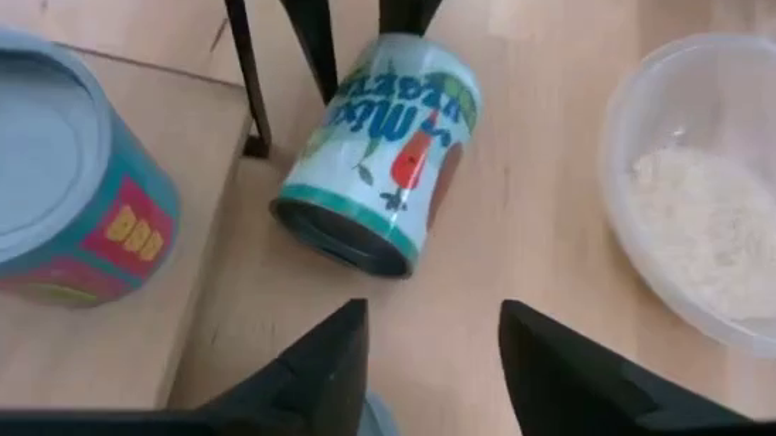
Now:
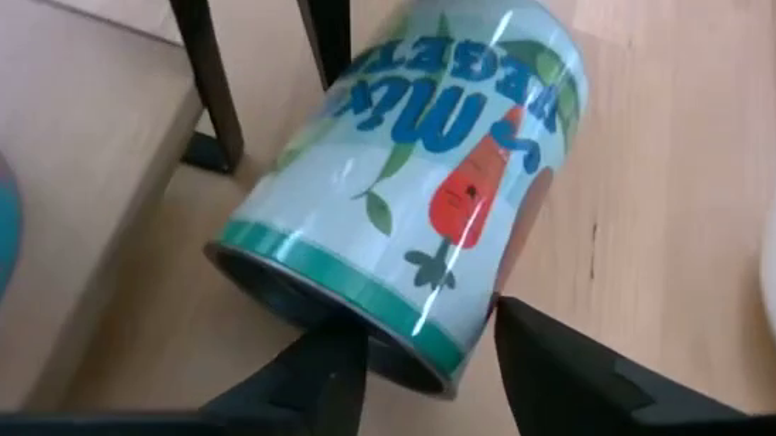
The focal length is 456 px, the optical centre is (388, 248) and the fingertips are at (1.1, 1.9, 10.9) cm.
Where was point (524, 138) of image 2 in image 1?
[440, 128]
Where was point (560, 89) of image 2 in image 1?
[460, 98]
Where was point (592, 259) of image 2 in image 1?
[506, 191]
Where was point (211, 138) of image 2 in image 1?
[257, 137]
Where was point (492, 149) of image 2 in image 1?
[422, 136]
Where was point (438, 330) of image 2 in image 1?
[401, 232]
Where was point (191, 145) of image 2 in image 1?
[246, 144]
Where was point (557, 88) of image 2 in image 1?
[458, 97]
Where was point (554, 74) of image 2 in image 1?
[456, 90]
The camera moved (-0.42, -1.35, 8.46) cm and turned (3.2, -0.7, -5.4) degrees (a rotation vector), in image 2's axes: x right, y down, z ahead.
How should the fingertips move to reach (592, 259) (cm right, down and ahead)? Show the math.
Match in image 1: (506, 191)
Lens distortion: small
Corrected for the turn = (506, 191) rotated by (-3.2, 0.7, 5.4) degrees = (515, 228)
Disparity in x = 515 - 592 = -77 px
Pixels from centre = 515 - 388 = 127 px
Depth = (focal length · move right - pixels from centre · move ahead) / disparity = (456 · (-0.42) - 127 · 8.46) / (-77) = (-191.52 - 1074.42) / (-77) = -1265.94 / (-77) = 16.4 cm
Right of the camera = (x - centre x) · depth / focal length = (592 - 388) · 16.4 / 456 = 7.3 cm
Down from the camera = (y - centre y) · depth / focal length = (259 - 248) · 16.4 / 456 = 0.4 cm
Offset = (right, down, depth) - fingertips = (7.3, 0.4, 16.4) - (1.1, 1.9, 10.9) = (6.2, -1.5, 5.5) cm
Is that point where the fingertips would close? no
